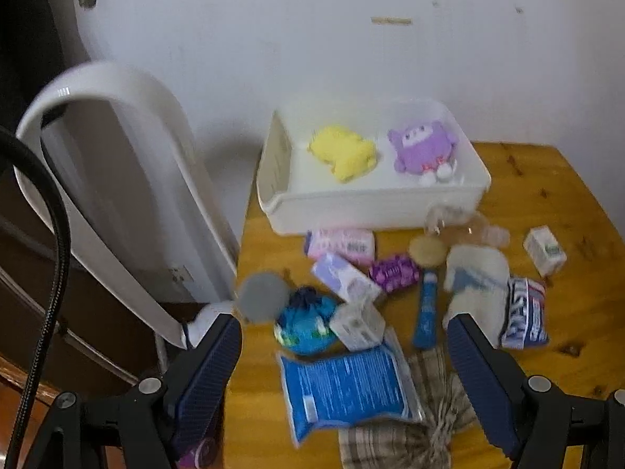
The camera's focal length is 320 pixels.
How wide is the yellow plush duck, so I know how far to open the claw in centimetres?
6.7 centimetres
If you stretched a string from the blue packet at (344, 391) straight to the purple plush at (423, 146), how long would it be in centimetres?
38.8 centimetres
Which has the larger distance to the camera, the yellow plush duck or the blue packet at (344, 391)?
the yellow plush duck
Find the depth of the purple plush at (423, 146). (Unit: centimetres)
49.6 centimetres
